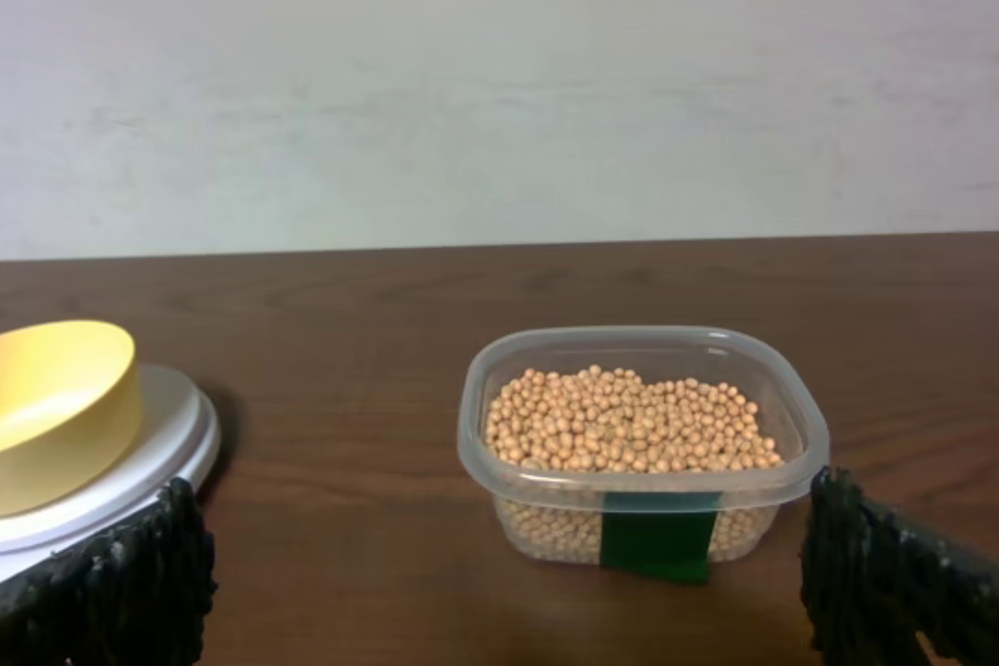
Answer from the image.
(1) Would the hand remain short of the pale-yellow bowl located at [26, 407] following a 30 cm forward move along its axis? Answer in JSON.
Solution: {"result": false}
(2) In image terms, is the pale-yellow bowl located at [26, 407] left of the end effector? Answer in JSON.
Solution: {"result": true}
